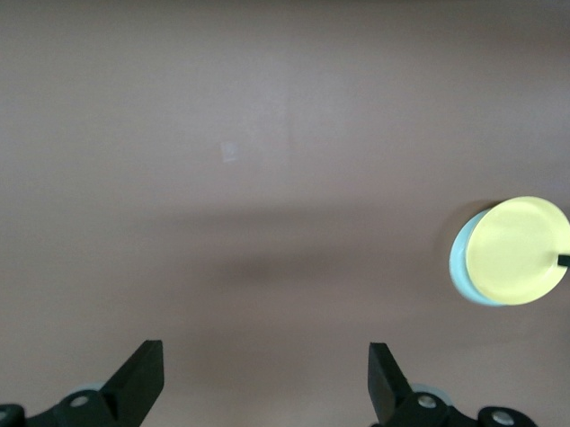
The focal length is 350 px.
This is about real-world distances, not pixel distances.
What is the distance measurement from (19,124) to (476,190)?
73.6 centimetres

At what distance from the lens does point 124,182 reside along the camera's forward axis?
550 mm

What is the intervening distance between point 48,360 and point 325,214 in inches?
21.08

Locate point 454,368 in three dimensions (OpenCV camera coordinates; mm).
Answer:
(319, 291, 644)

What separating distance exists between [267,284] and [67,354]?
36.4cm

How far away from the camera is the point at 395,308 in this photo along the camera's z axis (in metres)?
0.62

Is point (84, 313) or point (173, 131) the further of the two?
point (84, 313)

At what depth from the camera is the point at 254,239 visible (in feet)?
1.90

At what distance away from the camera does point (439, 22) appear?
0.54 m

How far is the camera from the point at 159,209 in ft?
1.84

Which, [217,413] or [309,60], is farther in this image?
[217,413]

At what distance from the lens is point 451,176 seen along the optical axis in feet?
1.91

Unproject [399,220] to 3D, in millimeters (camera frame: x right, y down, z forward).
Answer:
(195, 12, 588)

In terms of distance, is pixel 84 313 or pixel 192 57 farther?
pixel 84 313

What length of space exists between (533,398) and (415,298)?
33.5 cm

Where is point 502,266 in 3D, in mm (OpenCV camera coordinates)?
(379, 93, 598)

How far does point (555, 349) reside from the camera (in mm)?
653

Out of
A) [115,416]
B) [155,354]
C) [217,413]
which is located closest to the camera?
[115,416]

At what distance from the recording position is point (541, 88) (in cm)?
56.3

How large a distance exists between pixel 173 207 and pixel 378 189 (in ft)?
1.11

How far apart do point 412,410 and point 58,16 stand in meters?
0.64

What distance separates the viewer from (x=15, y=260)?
56.1 cm

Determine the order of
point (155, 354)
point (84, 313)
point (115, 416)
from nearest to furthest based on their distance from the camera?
point (115, 416) < point (155, 354) < point (84, 313)
